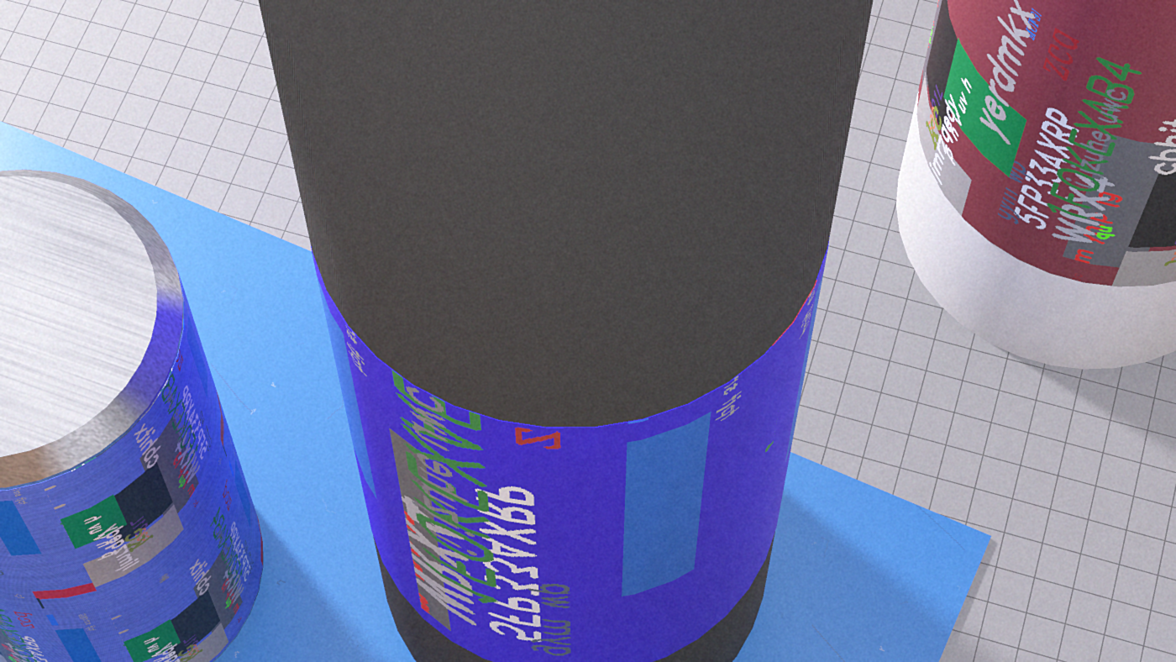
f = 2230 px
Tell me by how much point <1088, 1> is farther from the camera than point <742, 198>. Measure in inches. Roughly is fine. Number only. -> 5
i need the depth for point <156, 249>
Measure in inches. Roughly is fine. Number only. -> 16
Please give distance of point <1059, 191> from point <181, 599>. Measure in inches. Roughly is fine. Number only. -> 8
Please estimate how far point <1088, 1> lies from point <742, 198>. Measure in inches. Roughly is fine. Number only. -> 6
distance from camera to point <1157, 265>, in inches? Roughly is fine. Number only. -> 19
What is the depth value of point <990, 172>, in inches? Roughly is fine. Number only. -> 19
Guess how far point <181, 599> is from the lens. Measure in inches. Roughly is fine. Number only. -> 18
